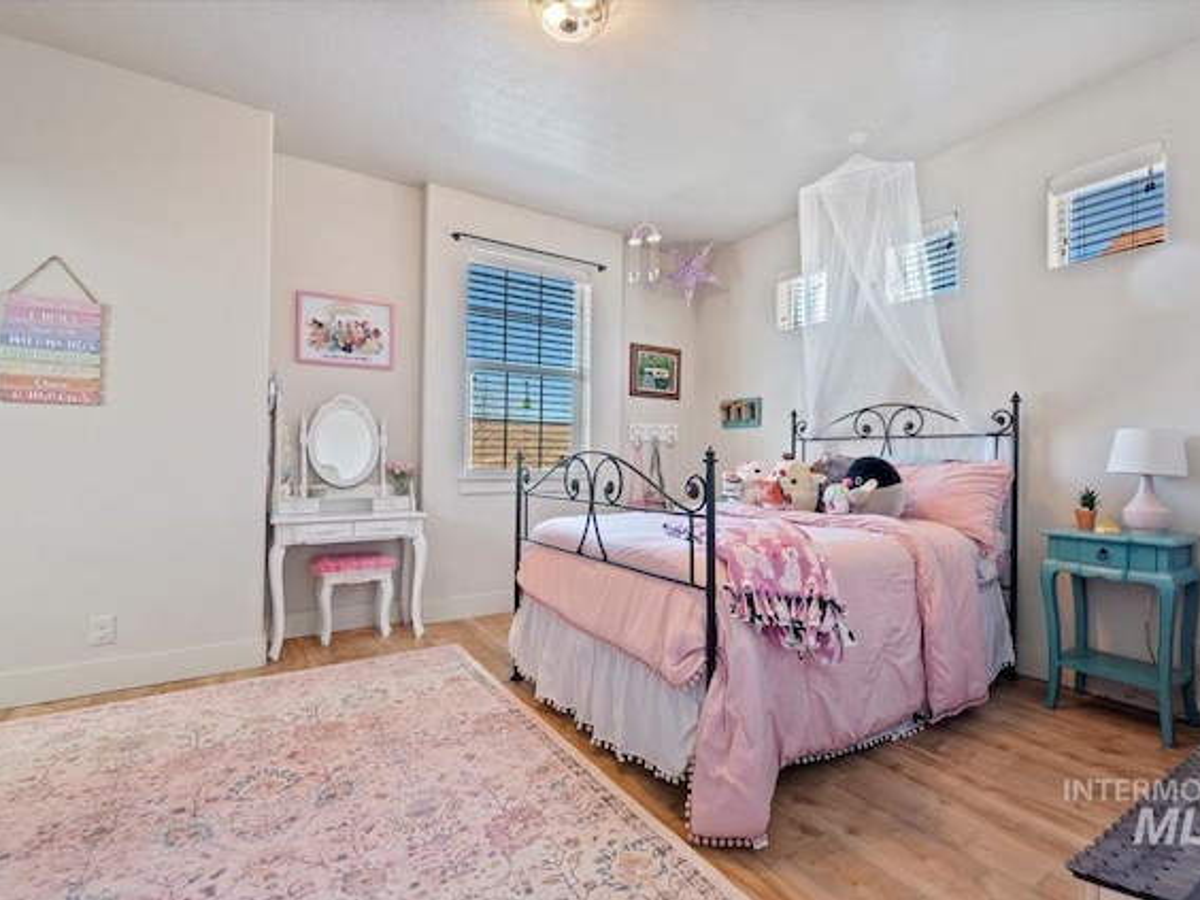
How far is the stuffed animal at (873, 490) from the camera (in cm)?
290.4
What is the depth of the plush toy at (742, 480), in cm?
340.4
